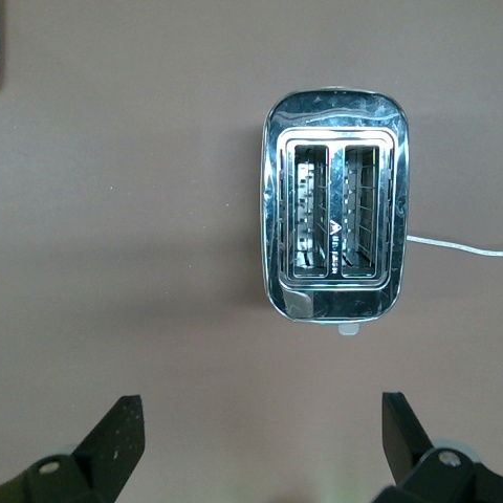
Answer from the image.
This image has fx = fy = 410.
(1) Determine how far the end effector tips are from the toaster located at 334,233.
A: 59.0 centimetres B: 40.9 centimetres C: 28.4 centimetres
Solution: C
